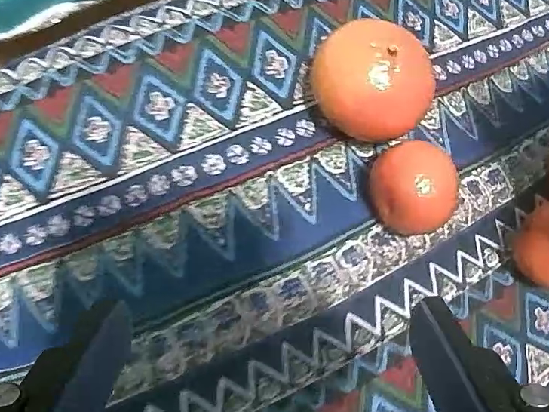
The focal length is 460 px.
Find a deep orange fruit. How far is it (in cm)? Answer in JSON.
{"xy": [373, 77], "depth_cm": 21.8}
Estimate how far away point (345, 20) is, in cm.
28.0
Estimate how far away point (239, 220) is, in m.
0.236
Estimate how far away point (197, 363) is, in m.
0.204
